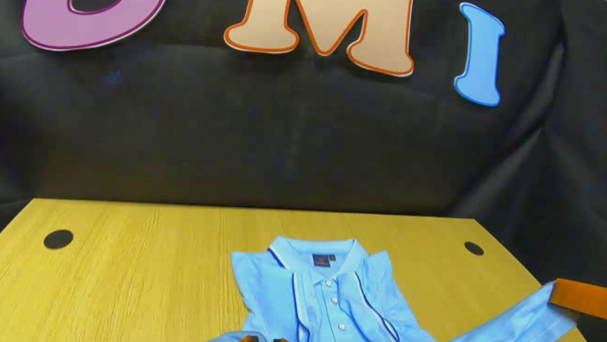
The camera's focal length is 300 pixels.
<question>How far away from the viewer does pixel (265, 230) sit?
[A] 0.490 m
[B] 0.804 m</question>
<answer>[A]</answer>
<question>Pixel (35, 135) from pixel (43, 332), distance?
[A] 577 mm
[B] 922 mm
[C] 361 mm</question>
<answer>[C]</answer>
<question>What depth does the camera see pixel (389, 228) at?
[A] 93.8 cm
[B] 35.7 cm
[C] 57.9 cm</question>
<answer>[C]</answer>
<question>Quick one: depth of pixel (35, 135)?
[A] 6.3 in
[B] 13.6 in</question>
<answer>[B]</answer>
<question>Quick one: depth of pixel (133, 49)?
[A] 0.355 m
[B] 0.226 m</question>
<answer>[A]</answer>
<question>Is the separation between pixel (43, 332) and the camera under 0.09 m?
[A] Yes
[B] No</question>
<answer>[B]</answer>
